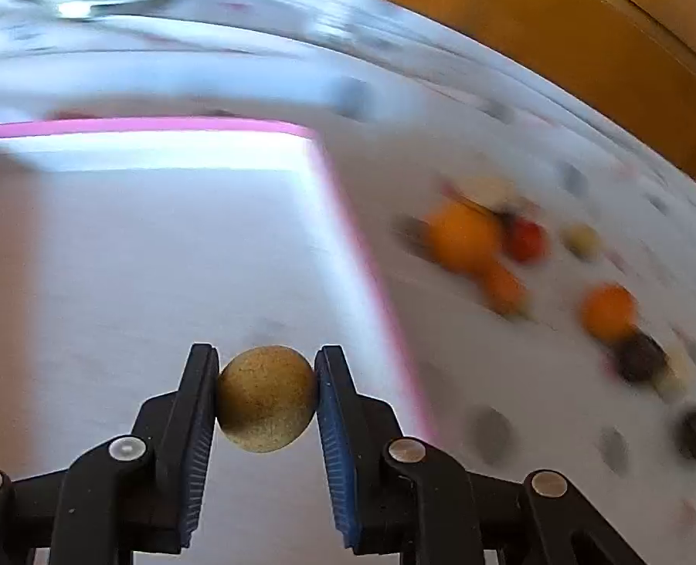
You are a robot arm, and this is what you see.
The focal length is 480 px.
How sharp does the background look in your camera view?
Blurry, as if from motion
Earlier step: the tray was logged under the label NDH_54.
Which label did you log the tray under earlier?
The tray was logged under the label NDH_54.
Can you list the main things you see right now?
I see my black gripper holding a small round tan object, a white tray with a pink rim, and several orange, red, dark and pale fruit-like items on a spotted surface.
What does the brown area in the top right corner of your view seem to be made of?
It seems to be made of wood.
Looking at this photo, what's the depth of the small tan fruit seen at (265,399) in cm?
10.4cm.
